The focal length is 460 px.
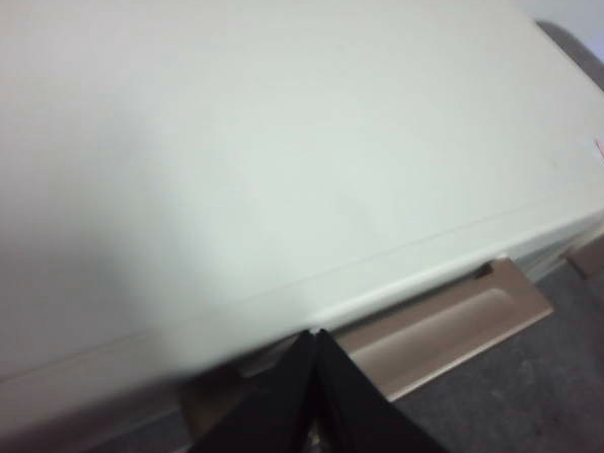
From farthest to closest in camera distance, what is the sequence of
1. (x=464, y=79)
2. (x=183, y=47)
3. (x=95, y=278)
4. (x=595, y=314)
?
(x=595, y=314) → (x=464, y=79) → (x=183, y=47) → (x=95, y=278)

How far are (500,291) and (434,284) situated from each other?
0.096 feet

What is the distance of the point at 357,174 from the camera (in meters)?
0.170

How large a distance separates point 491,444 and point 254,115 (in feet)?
1.043

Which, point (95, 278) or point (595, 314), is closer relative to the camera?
point (95, 278)

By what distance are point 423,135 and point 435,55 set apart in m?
0.063

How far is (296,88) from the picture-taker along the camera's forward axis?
18.7cm

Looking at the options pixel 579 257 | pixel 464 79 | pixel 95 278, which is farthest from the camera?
pixel 579 257

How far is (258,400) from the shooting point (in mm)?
86

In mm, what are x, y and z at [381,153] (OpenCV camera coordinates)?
(31, -29, 180)

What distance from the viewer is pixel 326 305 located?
0.448 ft

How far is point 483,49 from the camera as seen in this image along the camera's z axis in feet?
0.815

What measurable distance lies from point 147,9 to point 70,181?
0.091 metres

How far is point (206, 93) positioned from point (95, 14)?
55 mm

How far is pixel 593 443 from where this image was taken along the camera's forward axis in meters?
0.376

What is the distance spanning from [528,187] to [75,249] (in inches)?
6.79

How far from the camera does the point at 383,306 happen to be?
15.3 centimetres

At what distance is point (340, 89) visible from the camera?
0.195 meters

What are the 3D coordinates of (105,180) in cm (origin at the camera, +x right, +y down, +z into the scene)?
(-5.9, -1.4, 14.1)

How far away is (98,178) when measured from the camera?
5.55 inches

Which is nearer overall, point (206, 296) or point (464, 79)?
point (206, 296)

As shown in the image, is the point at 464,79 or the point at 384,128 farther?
the point at 464,79

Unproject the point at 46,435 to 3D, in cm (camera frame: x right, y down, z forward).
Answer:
(-6.1, 5.0, 11.2)
